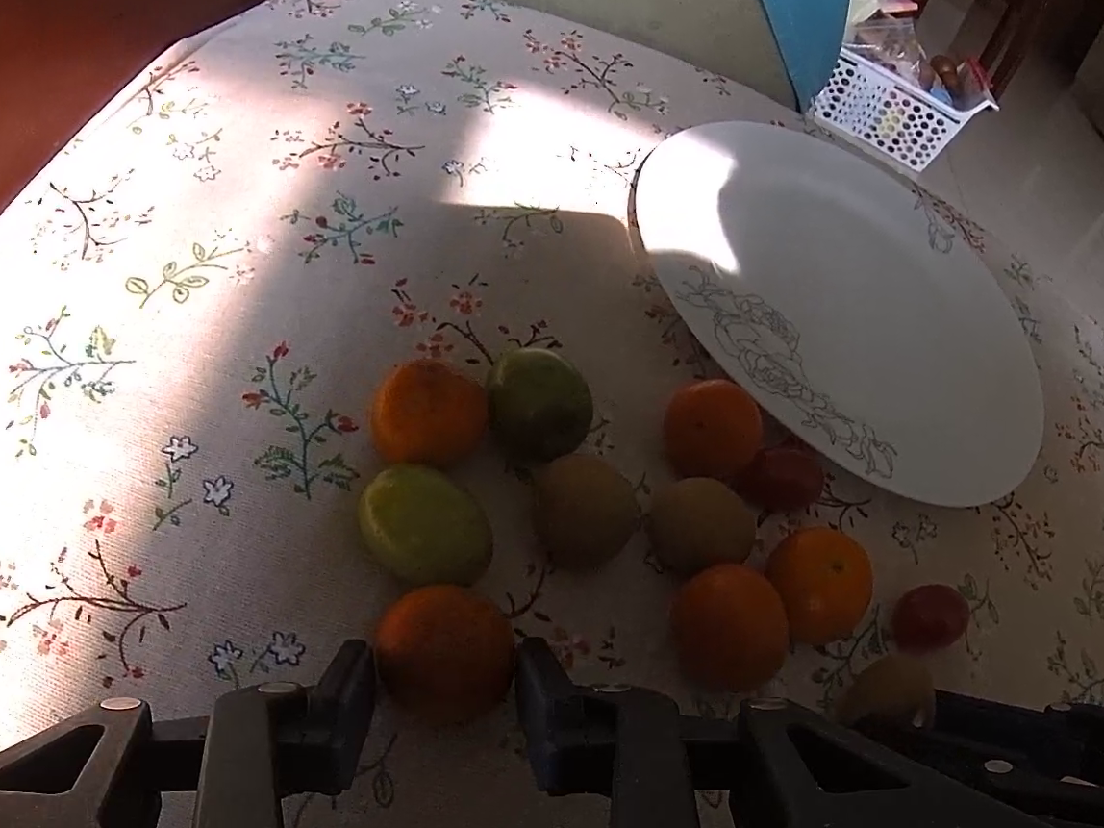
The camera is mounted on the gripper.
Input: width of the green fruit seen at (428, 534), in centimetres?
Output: 3.5 centimetres
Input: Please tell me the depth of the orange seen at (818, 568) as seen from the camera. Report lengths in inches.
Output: 6.8 inches
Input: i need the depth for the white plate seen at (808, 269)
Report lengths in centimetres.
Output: 26.2 centimetres
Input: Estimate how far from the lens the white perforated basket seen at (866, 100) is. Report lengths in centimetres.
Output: 95.1 centimetres
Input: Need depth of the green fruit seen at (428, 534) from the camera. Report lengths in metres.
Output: 0.169 metres
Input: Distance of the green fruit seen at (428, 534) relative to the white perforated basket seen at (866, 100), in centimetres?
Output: 125.7 centimetres
